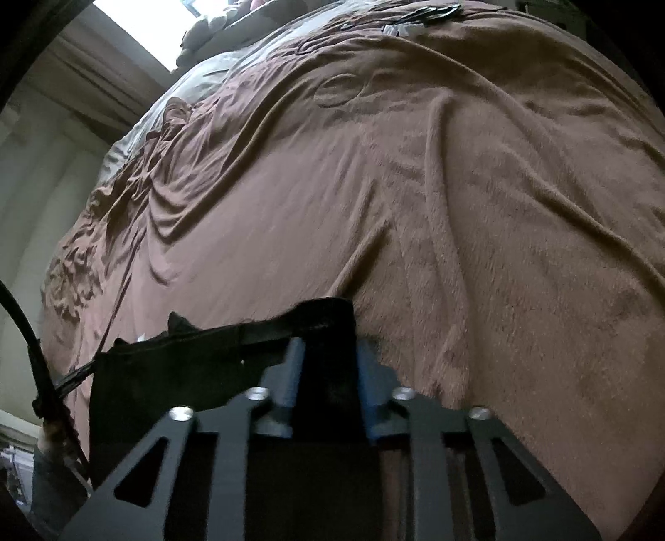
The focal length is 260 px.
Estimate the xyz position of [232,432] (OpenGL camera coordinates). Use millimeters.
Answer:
(-28, -41, -64)

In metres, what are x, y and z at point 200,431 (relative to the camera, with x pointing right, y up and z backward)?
(-0.039, -0.043, -0.065)

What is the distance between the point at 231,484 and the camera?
4.6 centimetres

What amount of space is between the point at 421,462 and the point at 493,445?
0.029 meters

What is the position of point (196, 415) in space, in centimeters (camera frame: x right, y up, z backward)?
(-4.3, -4.1, -7.1)

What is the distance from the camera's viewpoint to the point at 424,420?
0.226ft

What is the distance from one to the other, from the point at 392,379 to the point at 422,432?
1.15 inches

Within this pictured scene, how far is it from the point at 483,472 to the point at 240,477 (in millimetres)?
61

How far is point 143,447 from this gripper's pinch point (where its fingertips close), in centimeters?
9.5

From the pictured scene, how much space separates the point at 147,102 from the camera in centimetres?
83.8

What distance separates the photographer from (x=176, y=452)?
2.14 inches

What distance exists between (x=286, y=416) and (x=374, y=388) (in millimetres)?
32

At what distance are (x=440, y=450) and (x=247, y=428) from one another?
5.4 centimetres

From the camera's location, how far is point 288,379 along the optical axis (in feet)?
0.303

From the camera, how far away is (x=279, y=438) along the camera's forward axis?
2.70 inches

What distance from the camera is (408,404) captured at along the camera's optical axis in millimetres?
77

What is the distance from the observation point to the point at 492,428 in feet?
0.206

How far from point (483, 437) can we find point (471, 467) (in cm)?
1.1

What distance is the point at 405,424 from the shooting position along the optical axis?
71 millimetres
